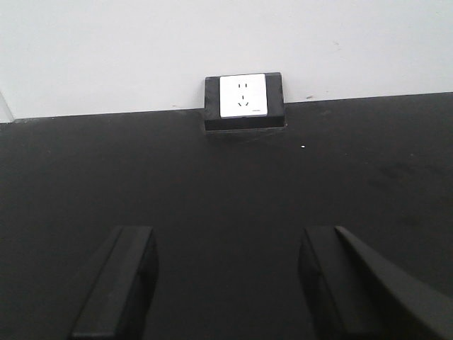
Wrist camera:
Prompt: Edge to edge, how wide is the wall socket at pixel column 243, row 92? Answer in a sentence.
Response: It measures about 0.086m.

